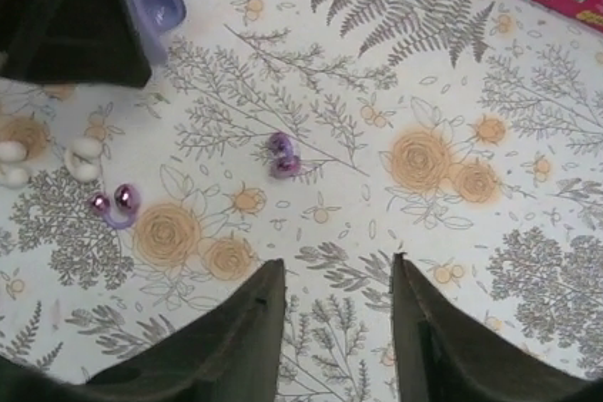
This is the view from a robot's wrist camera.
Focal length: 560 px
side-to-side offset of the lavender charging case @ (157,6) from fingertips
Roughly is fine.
left 10 cm
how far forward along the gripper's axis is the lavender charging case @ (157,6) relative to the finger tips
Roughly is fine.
approx. 20 cm
